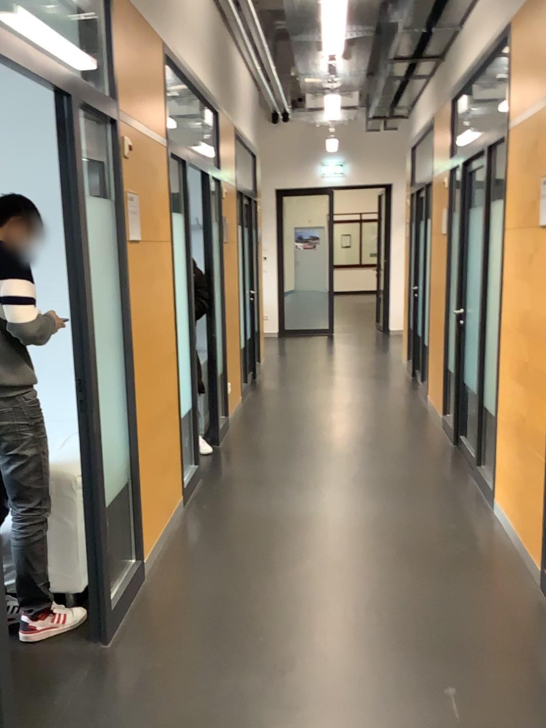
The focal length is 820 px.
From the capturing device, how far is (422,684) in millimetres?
2849

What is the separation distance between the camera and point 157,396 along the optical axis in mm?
3949

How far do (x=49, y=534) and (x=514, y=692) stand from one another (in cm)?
187

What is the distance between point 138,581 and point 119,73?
7.53ft

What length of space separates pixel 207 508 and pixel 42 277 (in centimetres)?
216

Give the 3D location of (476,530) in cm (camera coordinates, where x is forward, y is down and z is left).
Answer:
(440, 90, -109)

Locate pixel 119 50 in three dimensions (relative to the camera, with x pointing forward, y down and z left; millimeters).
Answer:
(3651, -1385, 683)

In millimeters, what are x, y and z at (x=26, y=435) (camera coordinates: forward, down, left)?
(3063, 270, 938)

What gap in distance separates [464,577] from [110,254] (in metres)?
2.16

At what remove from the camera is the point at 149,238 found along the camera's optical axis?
12.7 ft

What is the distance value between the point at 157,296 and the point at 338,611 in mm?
1685

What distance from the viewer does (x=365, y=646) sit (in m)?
3.13

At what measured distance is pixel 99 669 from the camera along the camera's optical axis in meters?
2.95

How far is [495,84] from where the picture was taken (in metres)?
4.87

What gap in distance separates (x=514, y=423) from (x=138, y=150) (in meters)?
2.15

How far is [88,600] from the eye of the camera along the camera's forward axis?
3.32 metres

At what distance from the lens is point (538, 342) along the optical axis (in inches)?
143

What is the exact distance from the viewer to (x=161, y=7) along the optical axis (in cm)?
429
